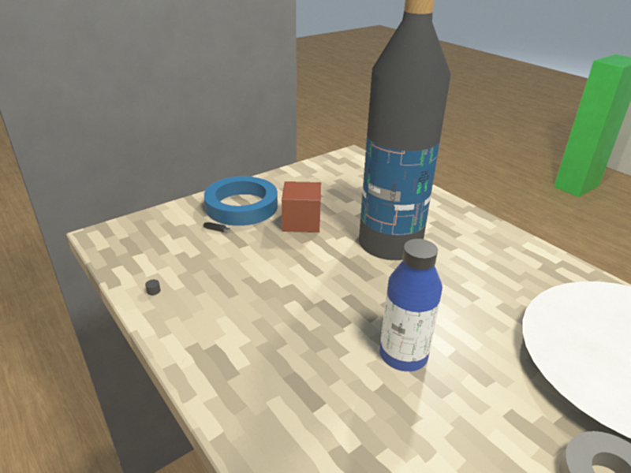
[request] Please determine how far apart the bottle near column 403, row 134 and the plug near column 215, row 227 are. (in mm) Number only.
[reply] 295
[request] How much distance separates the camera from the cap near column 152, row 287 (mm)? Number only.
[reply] 590
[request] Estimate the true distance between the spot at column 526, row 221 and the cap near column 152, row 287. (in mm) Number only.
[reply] 2273
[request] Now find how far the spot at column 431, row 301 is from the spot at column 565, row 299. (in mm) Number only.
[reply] 218
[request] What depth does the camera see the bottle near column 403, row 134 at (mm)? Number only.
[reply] 565
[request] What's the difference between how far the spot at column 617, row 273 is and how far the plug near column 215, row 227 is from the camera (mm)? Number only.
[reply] 1444
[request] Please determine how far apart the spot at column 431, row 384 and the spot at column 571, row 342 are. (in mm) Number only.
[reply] 169
